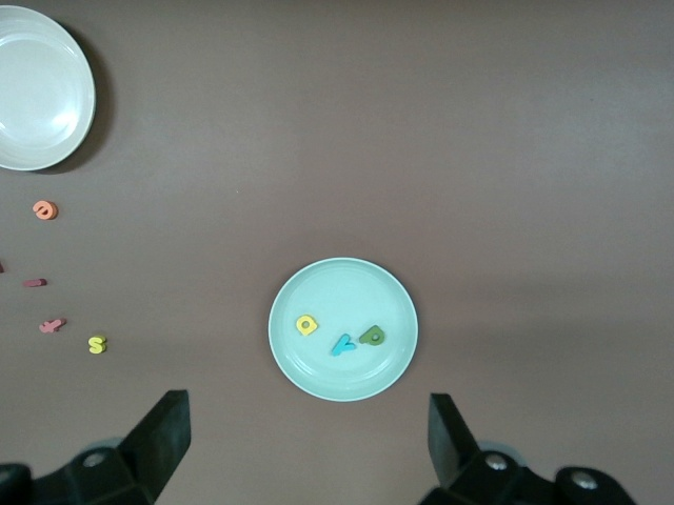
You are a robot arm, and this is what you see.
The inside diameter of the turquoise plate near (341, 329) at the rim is 19 cm.
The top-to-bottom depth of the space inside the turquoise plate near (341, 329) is 2 cm.
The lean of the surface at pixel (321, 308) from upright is 88°.
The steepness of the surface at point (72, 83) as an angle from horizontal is 7°.
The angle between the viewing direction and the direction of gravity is 8°.
